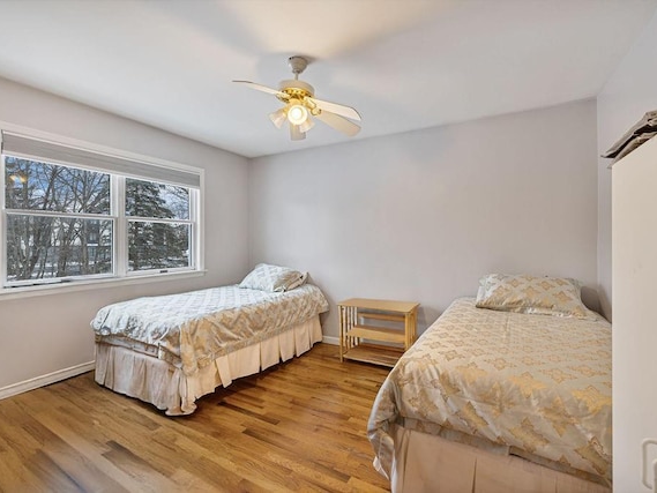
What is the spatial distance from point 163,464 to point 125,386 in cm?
104

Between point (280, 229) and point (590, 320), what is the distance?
3.39m

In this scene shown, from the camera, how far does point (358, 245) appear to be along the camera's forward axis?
369 centimetres

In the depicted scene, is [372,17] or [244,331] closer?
[372,17]

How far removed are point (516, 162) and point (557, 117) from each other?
47 centimetres

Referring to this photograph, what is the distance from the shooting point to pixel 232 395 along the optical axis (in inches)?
99.3

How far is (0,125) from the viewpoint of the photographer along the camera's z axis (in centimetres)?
236

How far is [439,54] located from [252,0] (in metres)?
1.20

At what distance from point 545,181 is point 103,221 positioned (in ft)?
13.9

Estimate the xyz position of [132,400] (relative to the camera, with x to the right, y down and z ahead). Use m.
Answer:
(-1.55, 1.21, 2.41)

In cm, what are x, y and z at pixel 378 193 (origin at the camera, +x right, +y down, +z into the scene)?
(58, -62, 357)

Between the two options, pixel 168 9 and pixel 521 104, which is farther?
pixel 521 104

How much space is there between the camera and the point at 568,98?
2.61m

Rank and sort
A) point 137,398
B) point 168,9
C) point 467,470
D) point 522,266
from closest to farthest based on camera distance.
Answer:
1. point 467,470
2. point 168,9
3. point 137,398
4. point 522,266

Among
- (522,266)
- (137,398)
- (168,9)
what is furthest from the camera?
(522,266)

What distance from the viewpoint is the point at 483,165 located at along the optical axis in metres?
3.04

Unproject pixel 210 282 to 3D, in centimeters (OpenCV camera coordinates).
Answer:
(-154, 47, 402)

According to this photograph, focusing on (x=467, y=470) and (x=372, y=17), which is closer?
(x=467, y=470)

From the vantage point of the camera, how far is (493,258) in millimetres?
2995

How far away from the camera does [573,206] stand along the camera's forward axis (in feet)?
8.83

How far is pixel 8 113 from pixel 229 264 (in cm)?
254

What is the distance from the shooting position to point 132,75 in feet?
7.48

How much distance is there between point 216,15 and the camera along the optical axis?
1.67m
